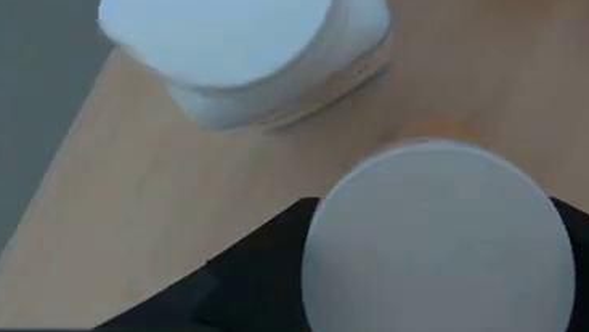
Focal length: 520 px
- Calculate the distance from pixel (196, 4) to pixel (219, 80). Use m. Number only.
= 0.012
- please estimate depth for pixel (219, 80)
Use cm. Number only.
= 7.9
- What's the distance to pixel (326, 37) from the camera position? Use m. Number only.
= 0.080
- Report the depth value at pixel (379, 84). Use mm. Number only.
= 147
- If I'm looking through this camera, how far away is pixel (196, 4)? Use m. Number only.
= 0.078
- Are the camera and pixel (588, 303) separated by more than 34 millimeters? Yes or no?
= yes
